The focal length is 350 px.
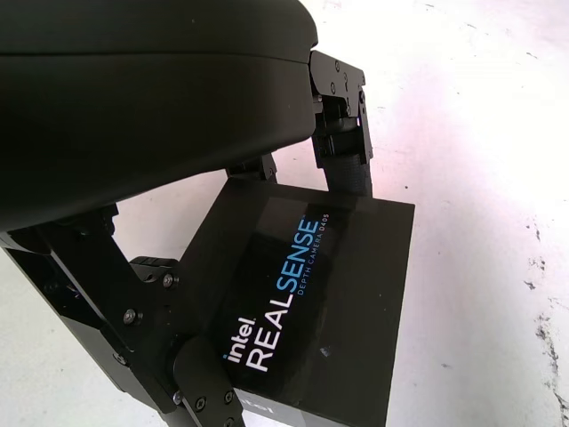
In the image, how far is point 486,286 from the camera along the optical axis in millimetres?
245

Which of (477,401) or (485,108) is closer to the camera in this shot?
(477,401)

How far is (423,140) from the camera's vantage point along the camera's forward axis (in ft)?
0.94

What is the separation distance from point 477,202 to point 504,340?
3.97 inches

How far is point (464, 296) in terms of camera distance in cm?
24.1

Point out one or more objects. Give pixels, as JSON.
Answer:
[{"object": "box", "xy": [310, 302]}]

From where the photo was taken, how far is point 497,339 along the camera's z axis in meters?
0.23

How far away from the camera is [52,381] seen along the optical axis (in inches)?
7.95

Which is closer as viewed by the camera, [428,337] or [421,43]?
[428,337]

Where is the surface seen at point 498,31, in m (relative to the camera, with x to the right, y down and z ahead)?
(0.205, -0.171, 0.331)

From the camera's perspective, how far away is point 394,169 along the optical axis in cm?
27.7

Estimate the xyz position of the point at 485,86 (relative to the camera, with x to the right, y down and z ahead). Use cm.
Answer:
(18.1, -11.1, 31.0)

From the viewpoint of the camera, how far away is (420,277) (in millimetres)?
244

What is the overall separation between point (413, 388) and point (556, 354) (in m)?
0.10

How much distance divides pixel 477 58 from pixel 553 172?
0.12 meters

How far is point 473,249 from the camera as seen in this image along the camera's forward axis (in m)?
0.26

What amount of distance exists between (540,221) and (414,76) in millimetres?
158
